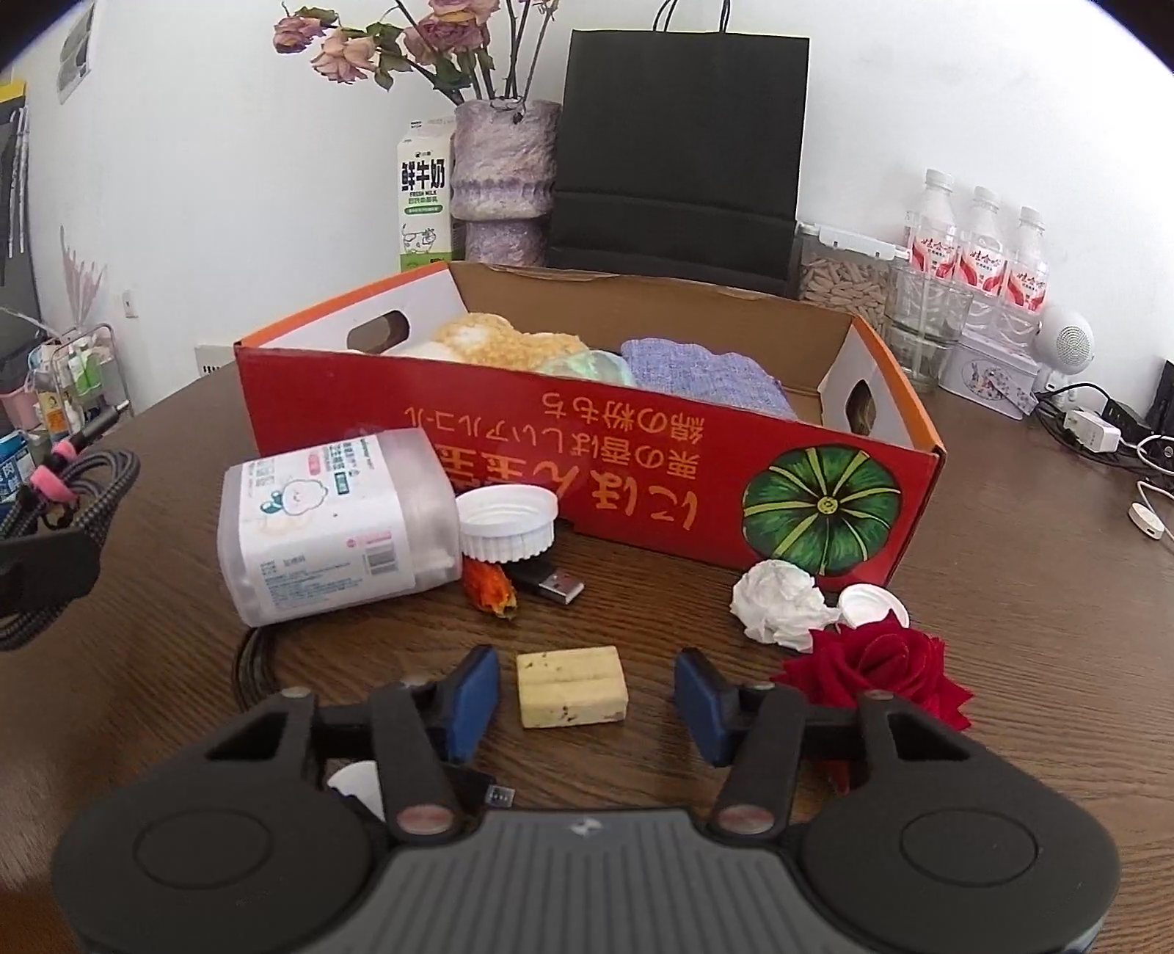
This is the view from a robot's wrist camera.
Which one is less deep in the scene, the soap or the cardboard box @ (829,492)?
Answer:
the soap
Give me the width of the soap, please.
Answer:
about 3.1 centimetres
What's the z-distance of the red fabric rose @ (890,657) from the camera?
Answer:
about 13.6 centimetres
